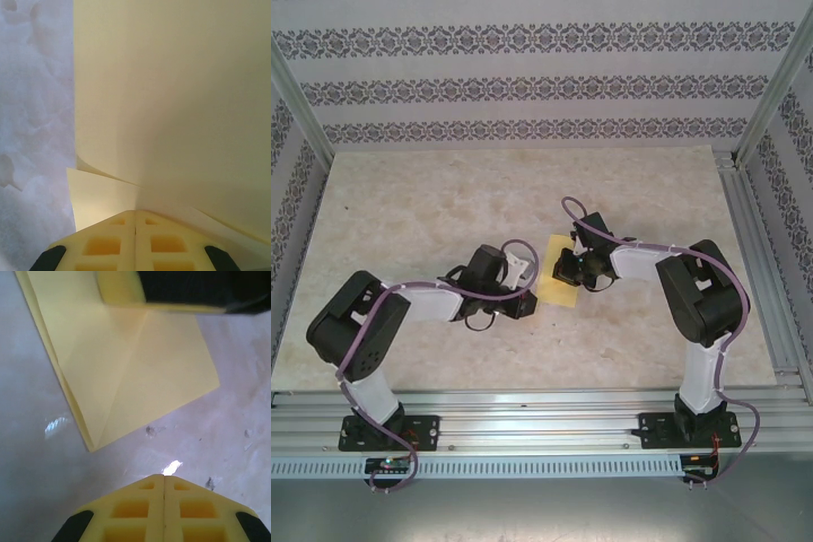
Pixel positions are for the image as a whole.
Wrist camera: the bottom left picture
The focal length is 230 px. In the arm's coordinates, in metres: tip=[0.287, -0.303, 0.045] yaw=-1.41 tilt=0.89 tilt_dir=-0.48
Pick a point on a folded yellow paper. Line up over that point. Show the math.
Folded yellow paper: pixel (137, 372)
Where the gripper would land: (131, 480)
Offset right in the image ≈ 0.000 m
Offset up in the image ≈ 0.057 m
Image right, in the arm's axes = (cos(yaw), sin(yaw)) = (cos(-1.41), sin(-1.41)) = (0.160, -0.987)
Image up, in the arm's axes = (-sin(yaw), cos(yaw)) = (0.987, 0.160)
Move = offset right × image right + offset up × image up = 0.000 × (0.160, -0.987) + 0.057 × (0.987, 0.160) = (0.056, 0.009) m
Goal = tip + move = (0.287, -0.303) + (0.056, 0.009) = (0.343, -0.294) m
Distance to move = √(0.056² + 0.009²) = 0.057 m
Already lined up (within 0.02 m)? 0.057 ≥ 0.02, so no
